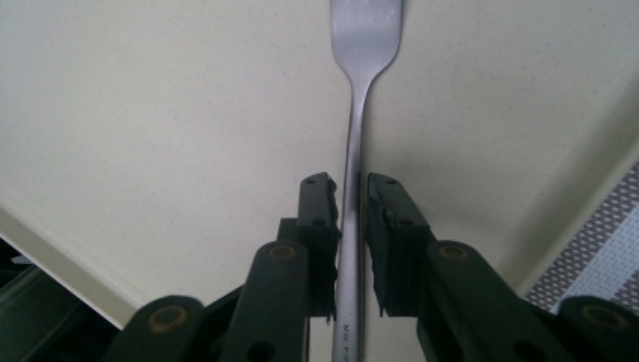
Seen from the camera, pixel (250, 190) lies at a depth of 5.6in.
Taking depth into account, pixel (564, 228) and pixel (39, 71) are 9.7in apart.
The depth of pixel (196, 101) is 5.6in.
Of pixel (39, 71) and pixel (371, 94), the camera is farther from pixel (39, 71).
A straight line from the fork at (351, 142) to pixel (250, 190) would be 2.1in long.
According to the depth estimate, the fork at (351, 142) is 4.6in from the camera.
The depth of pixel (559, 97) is 3.8in.
